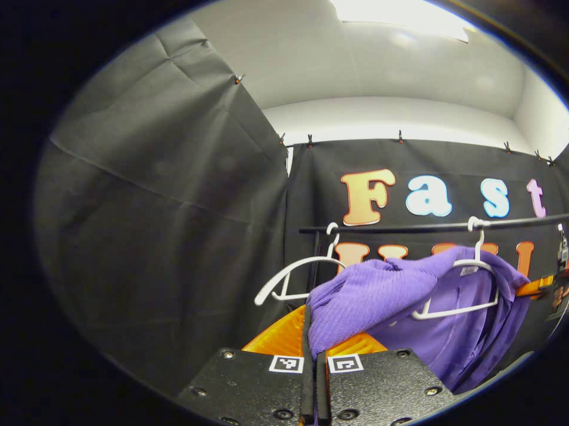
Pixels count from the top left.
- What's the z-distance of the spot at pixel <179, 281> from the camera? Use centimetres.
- I'd say 43.0 cm.
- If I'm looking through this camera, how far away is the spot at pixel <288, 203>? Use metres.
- Looks like 1.082 m.
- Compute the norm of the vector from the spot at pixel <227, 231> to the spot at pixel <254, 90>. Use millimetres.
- Straight line: 2245 mm.
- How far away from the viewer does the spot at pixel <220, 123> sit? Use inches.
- Estimated at 24.3 in.
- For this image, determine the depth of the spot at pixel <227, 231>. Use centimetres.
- I'd say 64.2 cm.
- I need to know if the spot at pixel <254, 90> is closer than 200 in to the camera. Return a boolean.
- True
